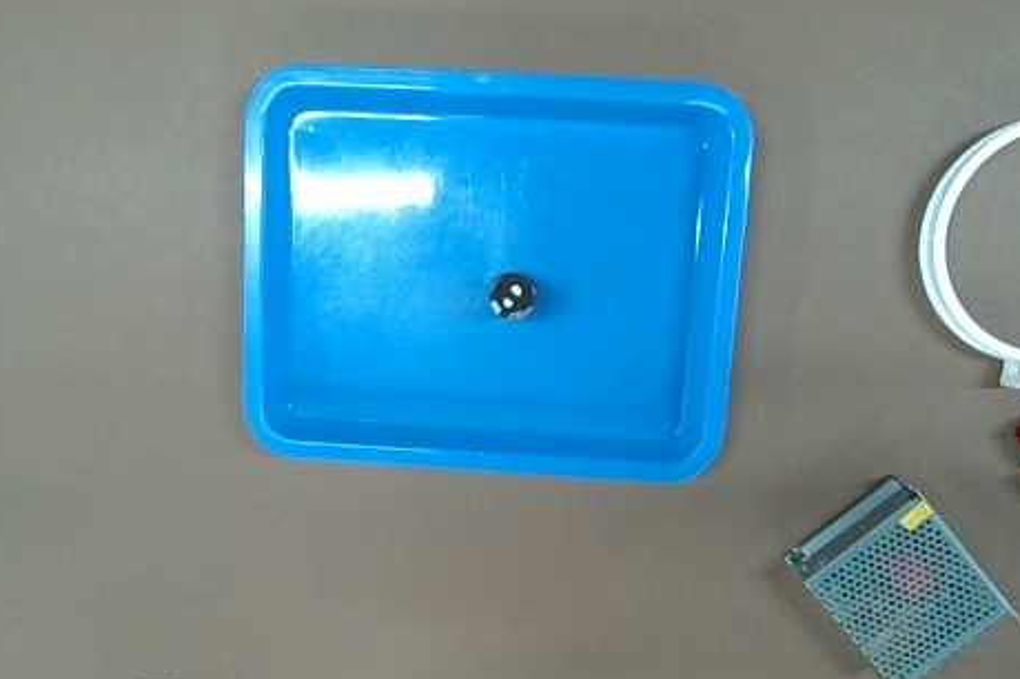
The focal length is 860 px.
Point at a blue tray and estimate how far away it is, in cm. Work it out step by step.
Pixel: (402, 187)
Edge pixels: (245, 257), (737, 285)
Size in the image = √((737 - 245)² + (285 - 257)²) = 493 px
True size ≈ 33.3 cm
Distance = focal length · true size / size in the image = 860 · 33.3 / 493 = 58.1 cm
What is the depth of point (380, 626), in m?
0.656
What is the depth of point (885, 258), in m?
0.589
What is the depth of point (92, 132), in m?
0.598
